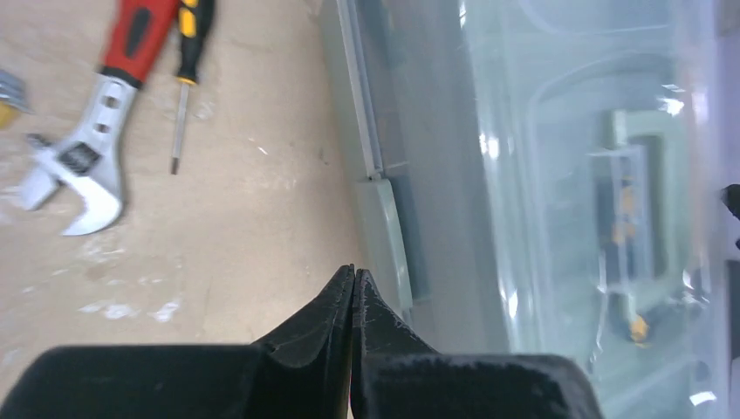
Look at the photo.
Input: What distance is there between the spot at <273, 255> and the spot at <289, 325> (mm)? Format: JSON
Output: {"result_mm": 271}
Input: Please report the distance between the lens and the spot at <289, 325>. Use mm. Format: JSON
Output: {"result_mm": 87}
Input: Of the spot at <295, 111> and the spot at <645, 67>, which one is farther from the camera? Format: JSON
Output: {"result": "spot at <295, 111>"}
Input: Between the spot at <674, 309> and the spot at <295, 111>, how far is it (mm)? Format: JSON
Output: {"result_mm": 323}
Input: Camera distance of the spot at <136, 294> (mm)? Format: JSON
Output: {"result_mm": 309}
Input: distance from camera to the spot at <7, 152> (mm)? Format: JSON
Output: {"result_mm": 271}
